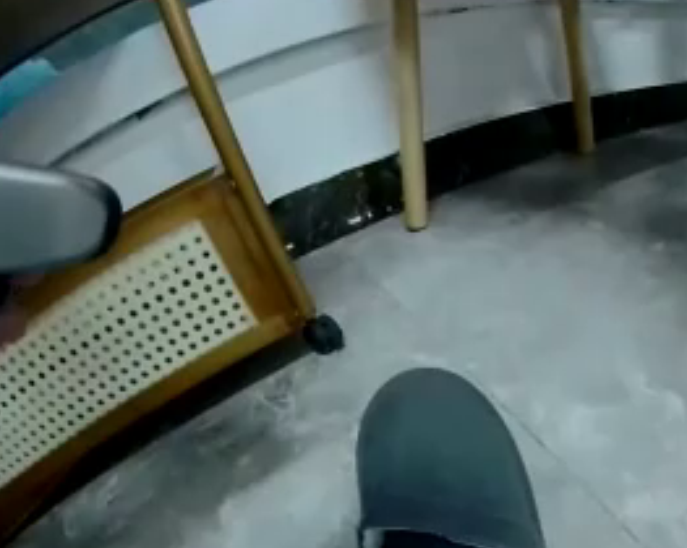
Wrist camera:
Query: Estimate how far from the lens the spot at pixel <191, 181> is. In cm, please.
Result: About 59.8 cm.
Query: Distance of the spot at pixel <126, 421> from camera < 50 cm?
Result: yes
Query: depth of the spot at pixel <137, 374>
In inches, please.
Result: The spot at pixel <137, 374> sits about 13.8 in away.
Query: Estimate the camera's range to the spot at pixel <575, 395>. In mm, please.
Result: It's roughly 243 mm from the lens.
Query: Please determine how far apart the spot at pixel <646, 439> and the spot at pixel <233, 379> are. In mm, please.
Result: Looks like 407 mm.
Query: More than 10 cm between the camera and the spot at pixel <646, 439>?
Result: yes
